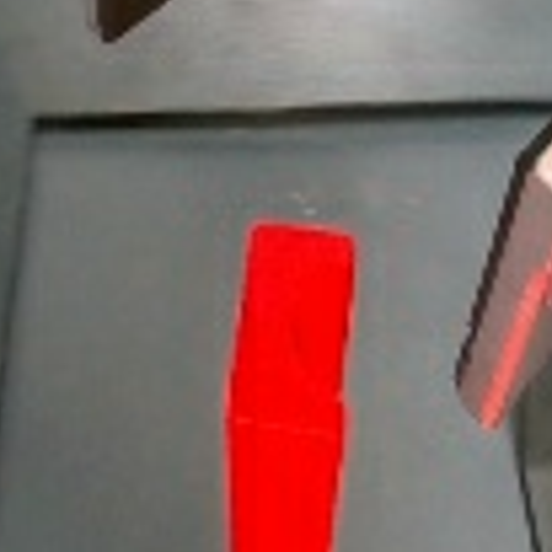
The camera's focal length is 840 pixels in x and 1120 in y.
Give the depth of point (517, 29) relative to the camera. Reply in plain English. Answer: Estimated at 405 millimetres.
How far away from the viewer does point (163, 383) sit? Reply in plain English. Answer: 340 millimetres from the camera.
Could you check if point (93, 388) is closer to the camera than 500 millimetres? Answer: Yes.
